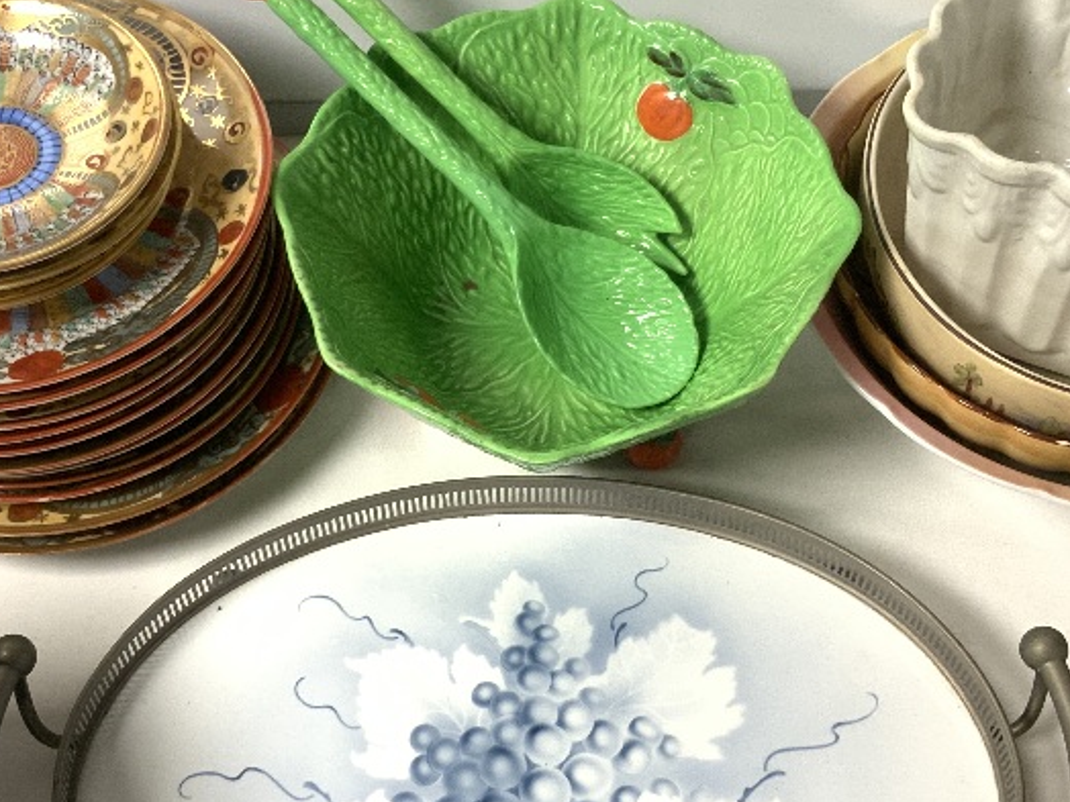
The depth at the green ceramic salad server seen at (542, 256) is 87 cm.
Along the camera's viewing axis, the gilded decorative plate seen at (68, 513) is 84 cm out.
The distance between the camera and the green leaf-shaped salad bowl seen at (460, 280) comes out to 91 cm.
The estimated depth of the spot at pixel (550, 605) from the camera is 84 cm.
